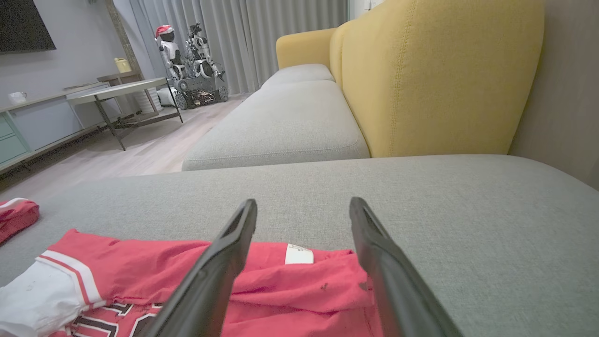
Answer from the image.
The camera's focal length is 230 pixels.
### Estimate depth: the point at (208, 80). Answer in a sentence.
In this image, the depth of the point at (208, 80) is roughly 314.6 cm.

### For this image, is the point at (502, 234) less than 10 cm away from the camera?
No

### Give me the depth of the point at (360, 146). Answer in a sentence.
The camera's distance to the point at (360, 146) comes out to 64.5 cm.

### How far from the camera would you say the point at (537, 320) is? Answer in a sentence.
The distance from the camera to the point at (537, 320) is 17.6 cm.

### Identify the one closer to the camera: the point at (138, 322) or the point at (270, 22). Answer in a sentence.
From the camera's viewpoint, the closer of the point at (138, 322) and the point at (270, 22) is the point at (138, 322).

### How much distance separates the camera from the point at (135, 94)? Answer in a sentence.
The picture puts the point at (135, 94) at a depth of 292.5 cm.

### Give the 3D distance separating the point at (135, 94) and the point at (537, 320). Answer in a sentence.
The direct distance between the point at (135, 94) and the point at (537, 320) works out to 383.2 cm.

